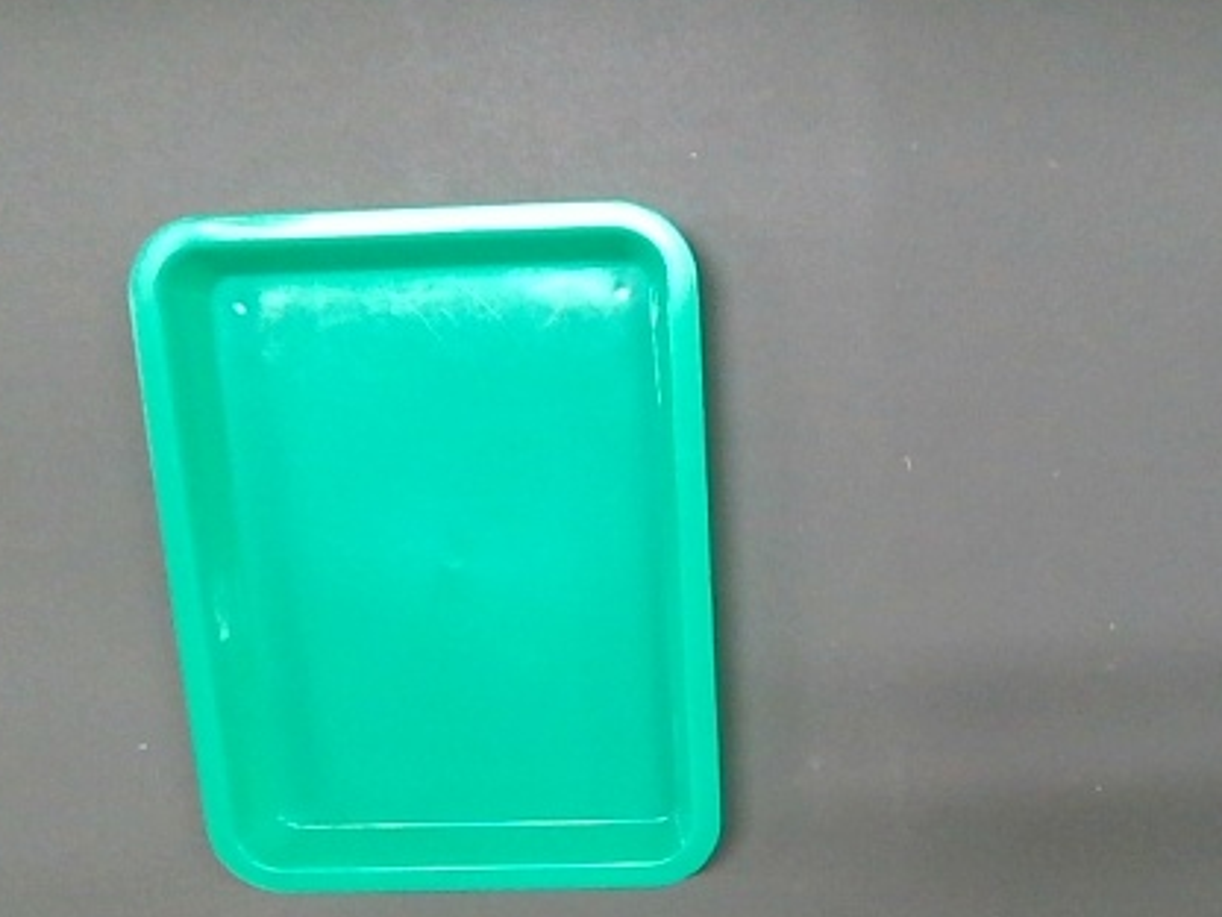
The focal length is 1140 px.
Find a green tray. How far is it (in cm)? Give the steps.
Pixel: (424, 415)
Edges: (410, 209), (439, 887)
Size in the image = √((439 - 410)² + (887 - 209)²) = 679 px
Physical size ≈ 33.2 cm
Depth = focal length · physical size / size in the image = 1140 · 33.2 / 679 = 55.7 cm
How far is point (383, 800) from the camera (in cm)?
60.2
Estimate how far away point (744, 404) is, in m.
0.553
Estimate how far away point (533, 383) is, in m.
0.553
